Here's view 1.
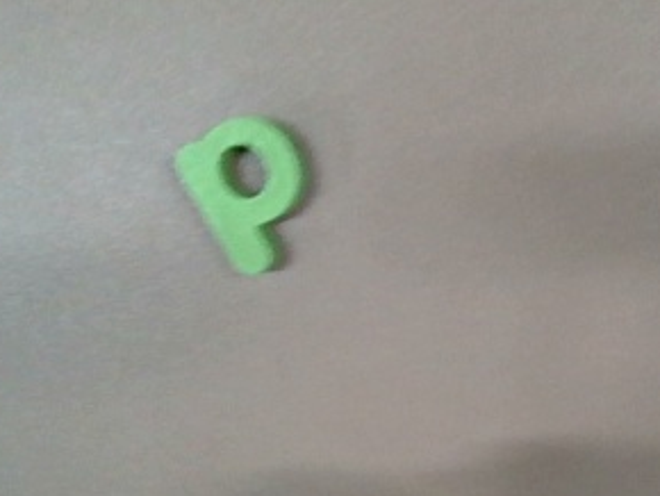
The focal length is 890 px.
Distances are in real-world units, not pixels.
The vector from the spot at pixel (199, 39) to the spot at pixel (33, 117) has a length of 1.7 in.
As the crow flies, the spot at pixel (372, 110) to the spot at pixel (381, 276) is 1.5 in.
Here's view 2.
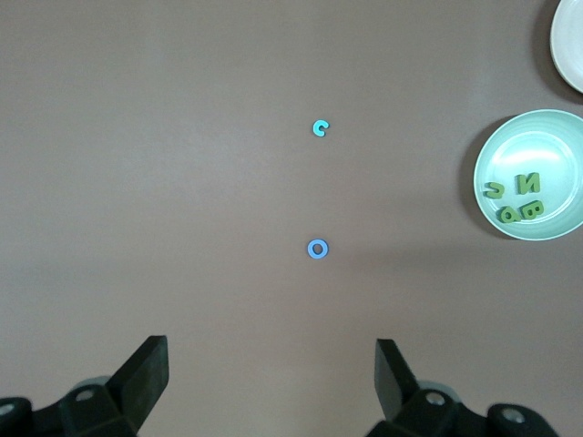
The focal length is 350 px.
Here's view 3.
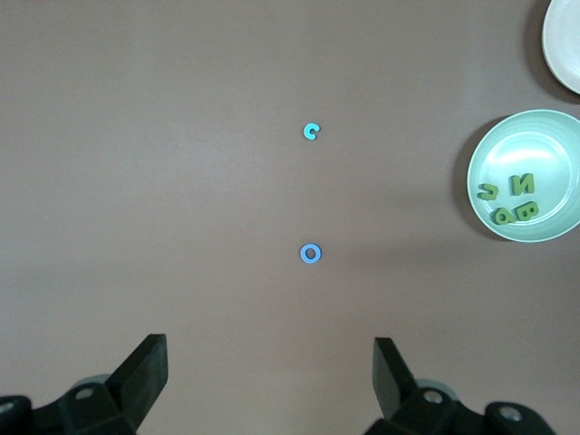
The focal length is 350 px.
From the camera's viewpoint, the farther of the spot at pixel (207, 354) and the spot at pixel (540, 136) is the spot at pixel (207, 354).
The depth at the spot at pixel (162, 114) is 22.3 in.
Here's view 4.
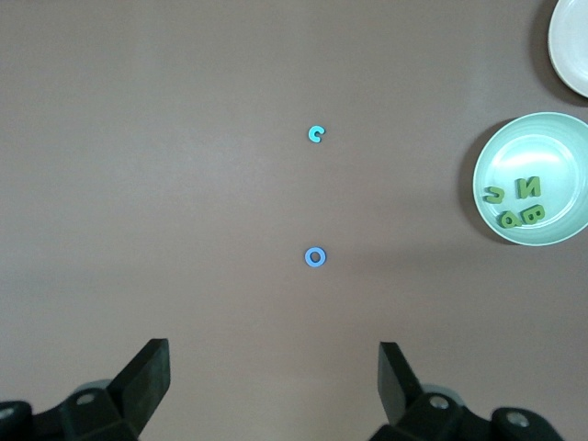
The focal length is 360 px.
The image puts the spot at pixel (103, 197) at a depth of 23.4 in.
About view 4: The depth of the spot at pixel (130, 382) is 4.5 in.
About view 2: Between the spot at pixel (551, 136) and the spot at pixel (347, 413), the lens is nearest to the spot at pixel (551, 136).
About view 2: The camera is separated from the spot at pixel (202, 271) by 24.1 in.
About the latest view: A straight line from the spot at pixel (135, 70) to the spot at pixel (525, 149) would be 24.5 in long.
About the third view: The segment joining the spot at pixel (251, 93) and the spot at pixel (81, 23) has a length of 11.6 in.
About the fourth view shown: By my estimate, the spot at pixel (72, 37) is 22.2 in from the camera.
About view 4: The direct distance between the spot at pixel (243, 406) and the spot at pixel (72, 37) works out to 26.8 in.
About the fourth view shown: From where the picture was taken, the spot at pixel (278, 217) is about 22.9 in away.
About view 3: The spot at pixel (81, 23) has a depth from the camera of 21.8 in.
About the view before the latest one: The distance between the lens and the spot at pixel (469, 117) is 21.3 in.
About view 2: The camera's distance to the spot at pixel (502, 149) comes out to 21.6 in.
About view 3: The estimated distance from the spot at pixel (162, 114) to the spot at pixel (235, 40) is 6.5 in.
